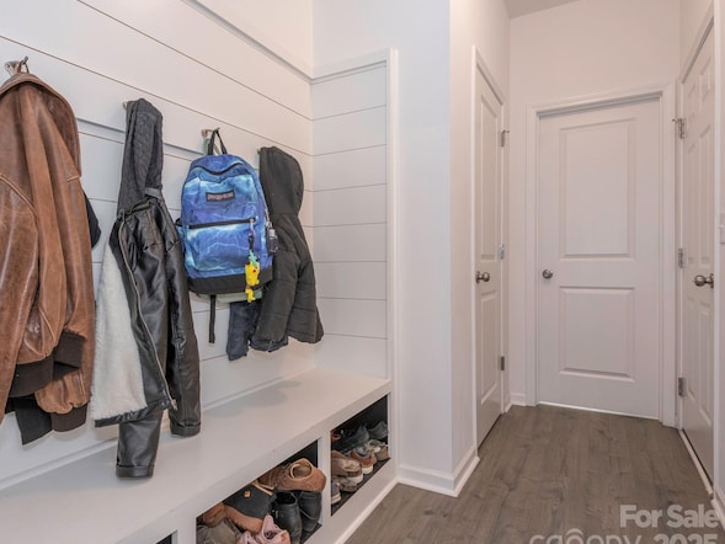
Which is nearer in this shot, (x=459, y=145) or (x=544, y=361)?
(x=459, y=145)

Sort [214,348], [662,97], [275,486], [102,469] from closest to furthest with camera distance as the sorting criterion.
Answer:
[102,469], [275,486], [214,348], [662,97]

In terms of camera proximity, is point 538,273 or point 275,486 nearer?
point 275,486

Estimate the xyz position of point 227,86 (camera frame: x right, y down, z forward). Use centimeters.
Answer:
(-52, -72, 166)

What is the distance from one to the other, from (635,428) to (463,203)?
1735 millimetres

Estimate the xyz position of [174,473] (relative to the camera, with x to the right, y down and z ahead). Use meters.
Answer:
(-0.49, 0.52, 1.09)

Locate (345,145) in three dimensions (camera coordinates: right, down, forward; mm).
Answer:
(-84, -603, 2064)

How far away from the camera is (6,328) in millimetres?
830

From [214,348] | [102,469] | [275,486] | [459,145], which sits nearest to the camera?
[102,469]

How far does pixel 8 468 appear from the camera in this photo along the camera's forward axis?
1.03 m

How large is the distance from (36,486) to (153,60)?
127 cm

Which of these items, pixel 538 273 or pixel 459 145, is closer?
pixel 459 145

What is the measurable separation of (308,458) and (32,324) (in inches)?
38.3

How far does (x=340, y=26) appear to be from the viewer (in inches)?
82.1

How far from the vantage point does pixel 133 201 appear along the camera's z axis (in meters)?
1.22

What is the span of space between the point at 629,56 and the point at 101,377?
3.20 metres

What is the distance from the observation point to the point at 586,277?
2.81 m

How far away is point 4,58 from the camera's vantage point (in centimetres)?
104

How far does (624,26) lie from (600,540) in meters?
2.82

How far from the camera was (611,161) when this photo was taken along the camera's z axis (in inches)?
108

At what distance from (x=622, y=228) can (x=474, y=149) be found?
1.26 metres

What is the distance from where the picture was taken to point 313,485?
1.33 meters

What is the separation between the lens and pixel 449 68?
183cm
